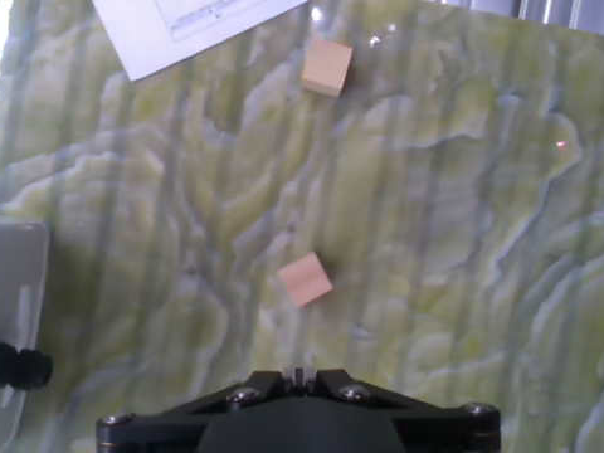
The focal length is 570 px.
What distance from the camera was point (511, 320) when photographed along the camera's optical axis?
0.43 meters

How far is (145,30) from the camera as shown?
42.1 cm

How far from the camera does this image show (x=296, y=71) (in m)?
0.42

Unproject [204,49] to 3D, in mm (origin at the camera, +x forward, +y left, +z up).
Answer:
(423, 72, 131)

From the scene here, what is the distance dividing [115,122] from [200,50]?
0.271ft

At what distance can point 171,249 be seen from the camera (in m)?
0.43

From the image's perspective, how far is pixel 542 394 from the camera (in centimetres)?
43.5

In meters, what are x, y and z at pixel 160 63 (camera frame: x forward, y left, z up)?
(0.422, 0.105, 0.121)

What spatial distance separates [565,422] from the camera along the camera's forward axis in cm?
43.6

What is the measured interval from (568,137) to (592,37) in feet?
0.26

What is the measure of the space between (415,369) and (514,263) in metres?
0.11

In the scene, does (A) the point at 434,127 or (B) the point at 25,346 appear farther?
(A) the point at 434,127

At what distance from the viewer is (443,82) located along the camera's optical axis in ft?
1.40

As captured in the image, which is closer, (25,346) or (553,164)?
(25,346)

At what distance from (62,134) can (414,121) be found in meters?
0.26

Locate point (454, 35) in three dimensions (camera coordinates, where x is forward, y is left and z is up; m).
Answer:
(0.426, -0.115, 0.143)

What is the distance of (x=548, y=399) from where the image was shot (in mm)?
435

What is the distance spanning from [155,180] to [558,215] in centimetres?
30.5

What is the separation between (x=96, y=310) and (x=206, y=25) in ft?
0.74

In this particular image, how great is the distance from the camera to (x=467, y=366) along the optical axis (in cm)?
43.3
